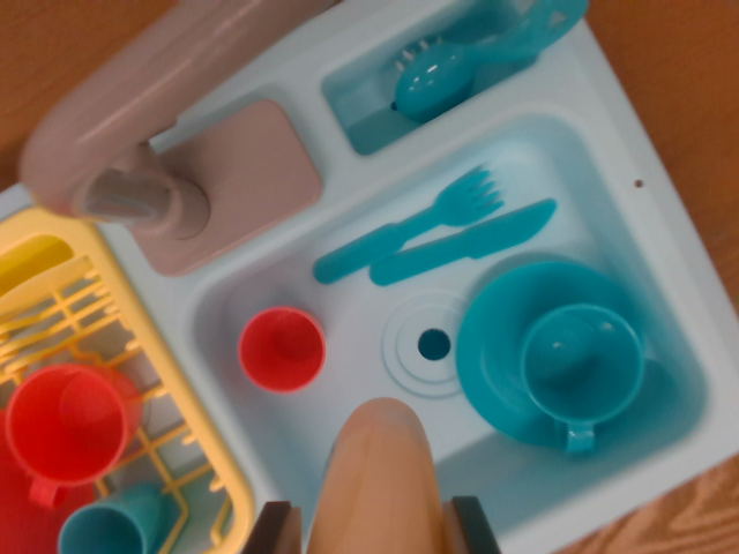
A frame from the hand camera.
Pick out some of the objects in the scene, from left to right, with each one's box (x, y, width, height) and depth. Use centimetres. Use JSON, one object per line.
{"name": "yellow dish rack", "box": [0, 208, 254, 346], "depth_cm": 35.7}
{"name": "red cup", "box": [0, 411, 96, 143], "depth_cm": 34.4}
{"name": "red cup", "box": [6, 364, 136, 144], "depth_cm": 37.4}
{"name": "teal cup", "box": [58, 484, 105, 70], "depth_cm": 37.0}
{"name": "light blue toy sink", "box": [102, 0, 637, 554], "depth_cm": 32.0}
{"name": "red cup", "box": [239, 307, 87, 85], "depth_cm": 38.1}
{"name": "teal spoon", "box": [313, 167, 189, 117], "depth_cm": 37.4}
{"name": "teal knife", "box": [370, 199, 187, 87], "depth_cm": 37.7}
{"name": "teal spoon", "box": [395, 0, 194, 122], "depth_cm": 32.5}
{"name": "teal plate", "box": [456, 262, 184, 185], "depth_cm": 37.3}
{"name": "teal cup", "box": [520, 304, 124, 148], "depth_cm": 37.6}

